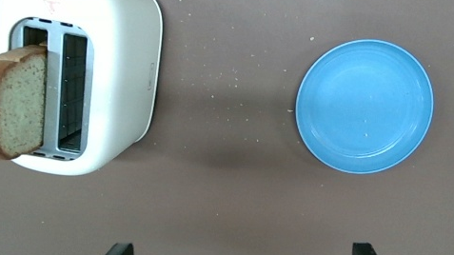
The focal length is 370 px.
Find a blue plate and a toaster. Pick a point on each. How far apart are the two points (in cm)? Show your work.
Blue plate: at (365, 107), depth ~ 54.8 cm
Toaster: at (113, 61), depth ~ 38.7 cm
Gap across the image ~ 31.2 cm
Depth gap = 54.8 - 38.7 = 16.1 cm
Distance = sqrt(gap across the image**2 + depth gap**2) = sqrt(31.2**2 + 16.1**2) = 35.1 cm
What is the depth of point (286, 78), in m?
0.55
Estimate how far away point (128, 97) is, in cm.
43.5
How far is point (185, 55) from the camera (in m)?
0.54
